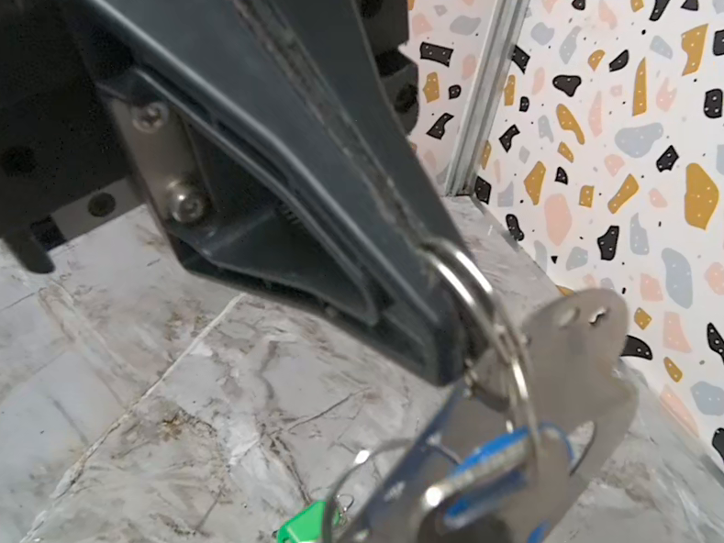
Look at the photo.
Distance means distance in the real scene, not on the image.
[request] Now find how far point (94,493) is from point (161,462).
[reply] 46 millimeters
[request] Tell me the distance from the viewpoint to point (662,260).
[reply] 646 millimeters
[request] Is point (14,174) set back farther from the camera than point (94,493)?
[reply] no
